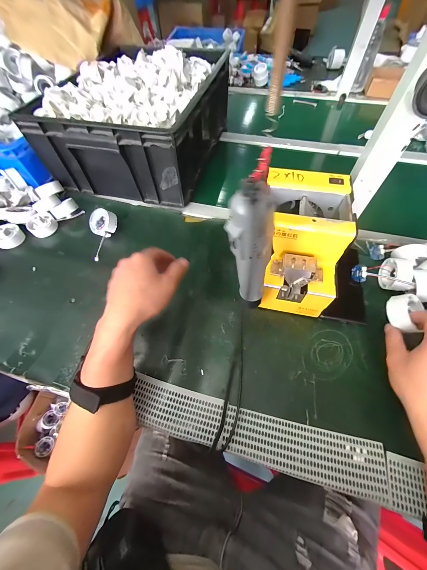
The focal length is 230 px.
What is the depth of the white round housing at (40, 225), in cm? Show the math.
Edges: (25, 225), (58, 225)
True span ≈ 7.4 cm
Span in pixels = 58 - 25 = 33 px
Depth = focal length * true span / span in pixels = 230 * 7.4 / 33 = 51.6 cm
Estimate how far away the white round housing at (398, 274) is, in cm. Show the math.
Edges: (378, 274), (413, 274)
True span ≈ 6.1 cm
Span in pixels = 413 - 378 = 35 px
Depth = focal length * true span / span in pixels = 230 * 6.1 / 35 = 40.1 cm
